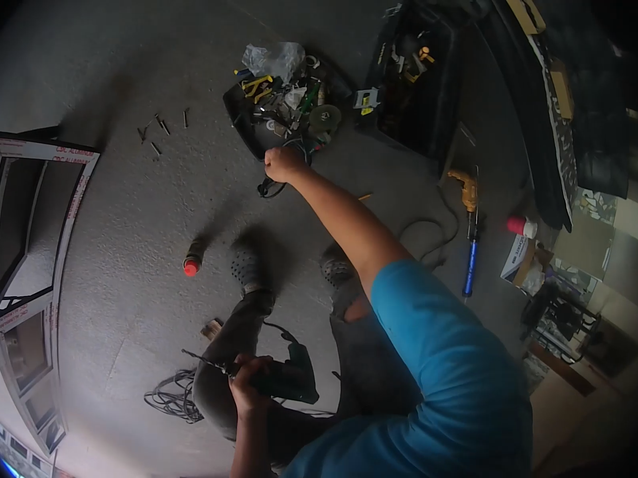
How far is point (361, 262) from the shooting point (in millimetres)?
315

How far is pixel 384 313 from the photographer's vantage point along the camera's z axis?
257 millimetres

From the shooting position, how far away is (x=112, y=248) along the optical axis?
60.2cm

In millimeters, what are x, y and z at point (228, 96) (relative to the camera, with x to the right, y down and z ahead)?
(-252, -405, 570)

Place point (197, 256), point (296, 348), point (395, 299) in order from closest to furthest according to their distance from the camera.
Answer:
point (395, 299), point (296, 348), point (197, 256)

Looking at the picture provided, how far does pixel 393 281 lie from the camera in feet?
0.834

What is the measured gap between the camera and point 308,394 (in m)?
0.392

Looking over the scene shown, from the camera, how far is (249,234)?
2.478 ft

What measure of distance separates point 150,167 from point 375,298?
0.696m

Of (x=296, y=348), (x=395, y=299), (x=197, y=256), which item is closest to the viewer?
(x=395, y=299)

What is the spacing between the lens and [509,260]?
1.418 m

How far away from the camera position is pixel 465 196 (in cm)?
101.5

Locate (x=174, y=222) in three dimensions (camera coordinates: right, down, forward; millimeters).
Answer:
(-445, -54, 657)

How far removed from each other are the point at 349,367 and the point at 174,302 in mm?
638

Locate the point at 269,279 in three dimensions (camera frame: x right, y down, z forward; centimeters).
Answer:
(-17.1, 14.0, 82.6)

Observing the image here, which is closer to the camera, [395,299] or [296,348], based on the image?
[395,299]

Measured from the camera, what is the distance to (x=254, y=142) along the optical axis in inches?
25.88

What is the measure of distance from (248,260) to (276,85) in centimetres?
54.4

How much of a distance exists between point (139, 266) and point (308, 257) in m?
0.598

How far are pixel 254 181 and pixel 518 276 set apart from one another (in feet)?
5.794

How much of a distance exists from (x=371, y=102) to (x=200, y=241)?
2.144 ft
